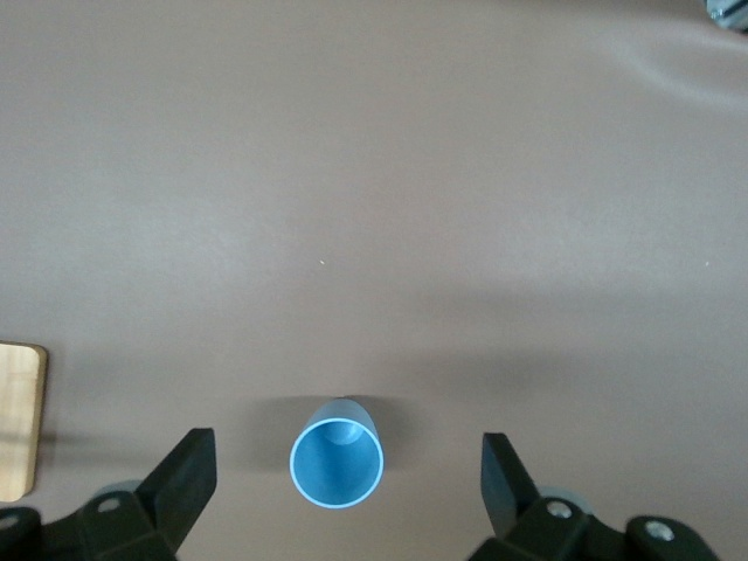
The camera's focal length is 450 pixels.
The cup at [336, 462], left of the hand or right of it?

Left

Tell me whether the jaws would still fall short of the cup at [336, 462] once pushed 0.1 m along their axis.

Yes

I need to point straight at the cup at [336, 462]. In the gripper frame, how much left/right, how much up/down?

0.032 m to the left; 0.141 m down

